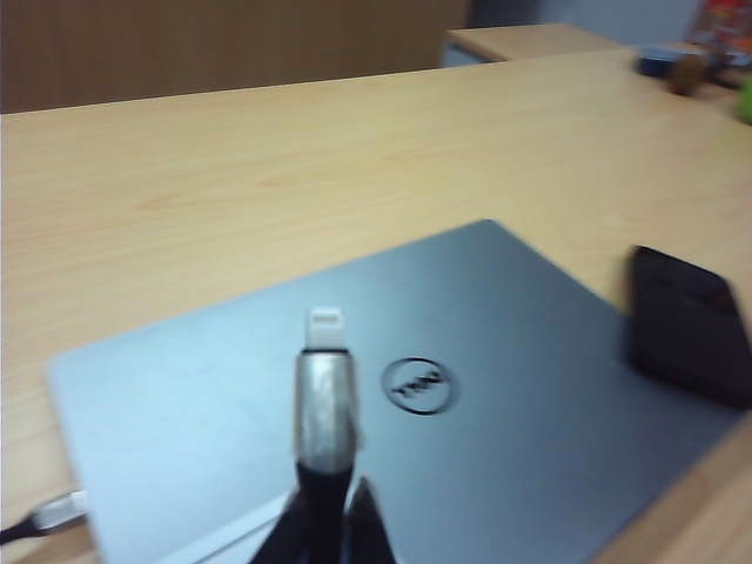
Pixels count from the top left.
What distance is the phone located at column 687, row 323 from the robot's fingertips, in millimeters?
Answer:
339 millimeters.
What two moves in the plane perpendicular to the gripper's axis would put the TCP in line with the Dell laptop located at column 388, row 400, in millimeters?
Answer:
Right 9 millimeters; down 114 millimeters.
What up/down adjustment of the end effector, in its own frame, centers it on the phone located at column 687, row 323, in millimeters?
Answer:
Down 118 millimeters.
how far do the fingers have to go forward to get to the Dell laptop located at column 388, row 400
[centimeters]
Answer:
15.5 centimeters.
